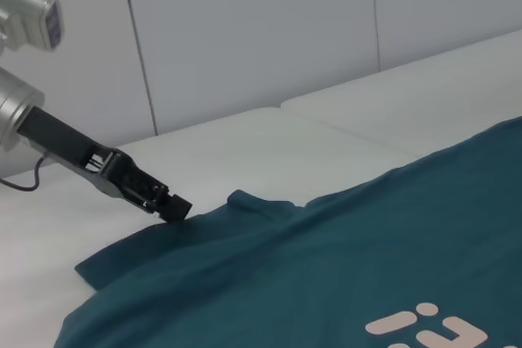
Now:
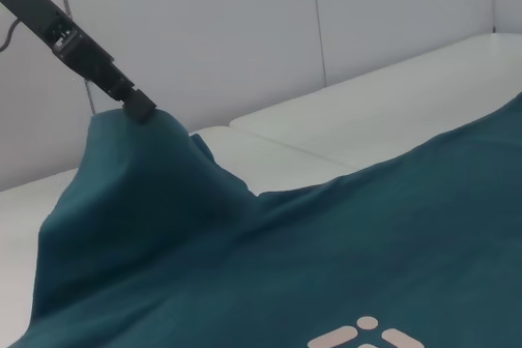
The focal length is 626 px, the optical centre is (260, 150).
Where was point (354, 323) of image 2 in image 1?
[413, 309]
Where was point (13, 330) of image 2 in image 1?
[71, 298]
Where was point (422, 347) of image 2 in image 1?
[485, 336]
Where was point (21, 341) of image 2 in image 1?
[79, 308]
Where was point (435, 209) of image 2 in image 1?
[497, 199]
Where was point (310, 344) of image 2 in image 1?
[367, 327]
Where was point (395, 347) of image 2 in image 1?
[456, 335]
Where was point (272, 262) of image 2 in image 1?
[327, 244]
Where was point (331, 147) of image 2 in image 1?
[386, 132]
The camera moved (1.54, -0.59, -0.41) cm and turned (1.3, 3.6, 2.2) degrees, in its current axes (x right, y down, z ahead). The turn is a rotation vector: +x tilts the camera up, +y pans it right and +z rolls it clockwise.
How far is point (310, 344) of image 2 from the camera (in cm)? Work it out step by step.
In image 1: (367, 327)
Lens distortion: small
With the camera's turn undone = (367, 327) rotated by (-1.3, -3.6, -2.2) degrees = (334, 337)
Disparity in x = 334 − 310 = 24 px
Pixels from centre = 334 − 260 = 74 px
Depth = (focal length × move right − pixels from centre × move ahead) / disparity = (626 × 1.54 − 74 × (-0.41)) / 24 = (964.04 − (-30.34)) / 24 = 994.38 / 24 = 41.4 cm
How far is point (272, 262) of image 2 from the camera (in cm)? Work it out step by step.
In image 1: (327, 244)
Lens distortion: small
With the camera's turn undone = (327, 244) rotated by (-1.3, -3.6, -2.2) degrees = (291, 256)
Disparity in x = 291 − 272 = 19 px
Pixels from centre = 291 − 260 = 31 px
Depth = (focal length × move right − pixels from centre × move ahead) / disparity = (626 × 1.54 − 31 × (-0.41)) / 19 = (964.04 − (-12.71)) / 19 = 976.75 / 19 = 51.4 cm
